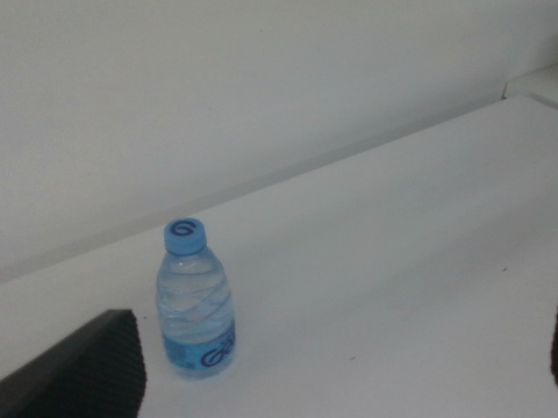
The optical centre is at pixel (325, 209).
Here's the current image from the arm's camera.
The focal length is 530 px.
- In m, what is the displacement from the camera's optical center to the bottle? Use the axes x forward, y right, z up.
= (0.435, -0.110, -0.073)
